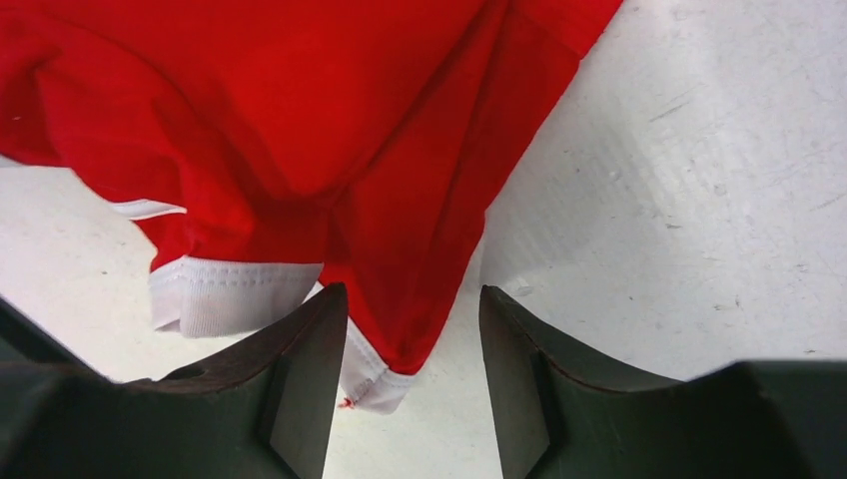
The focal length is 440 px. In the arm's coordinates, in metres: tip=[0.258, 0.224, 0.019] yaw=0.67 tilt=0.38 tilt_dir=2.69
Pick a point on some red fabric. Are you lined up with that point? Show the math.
Red fabric: at (328, 120)
Where the gripper would land: (411, 292)
Gap right in the picture ≈ -0.019 m
Gap up in the picture ≈ 0.061 m
Picture right, in the arm's axes = (cos(yaw), sin(yaw)) = (cos(0.67), sin(0.67)) = (0.784, 0.621)
Picture up, in the arm's axes = (-sin(yaw), cos(yaw)) = (-0.621, 0.784)
Move = gap right × picture right + gap up × picture up = -0.019 × (0.784, 0.621) + 0.061 × (-0.621, 0.784) = (-0.053, 0.036) m
New position = tip + move = (0.258, 0.224) + (-0.053, 0.036) = (0.205, 0.260) m
Length of the move = √((-0.053)² + 0.036²) = 0.064 m
Lined up (within 0.02 m)? 0.064 ≥ 0.02, so no
